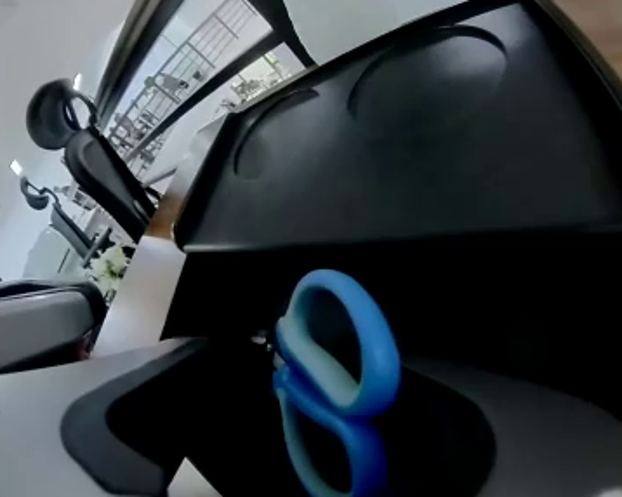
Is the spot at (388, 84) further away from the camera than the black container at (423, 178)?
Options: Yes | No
Yes
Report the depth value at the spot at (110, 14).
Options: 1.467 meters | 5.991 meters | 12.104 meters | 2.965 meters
2.965 meters
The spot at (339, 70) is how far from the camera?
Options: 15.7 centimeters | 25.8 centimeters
15.7 centimeters
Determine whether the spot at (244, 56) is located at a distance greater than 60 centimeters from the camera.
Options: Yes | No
No
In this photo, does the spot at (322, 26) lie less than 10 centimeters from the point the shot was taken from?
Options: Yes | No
No
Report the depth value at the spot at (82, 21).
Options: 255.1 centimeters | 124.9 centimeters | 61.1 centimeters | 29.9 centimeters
255.1 centimeters
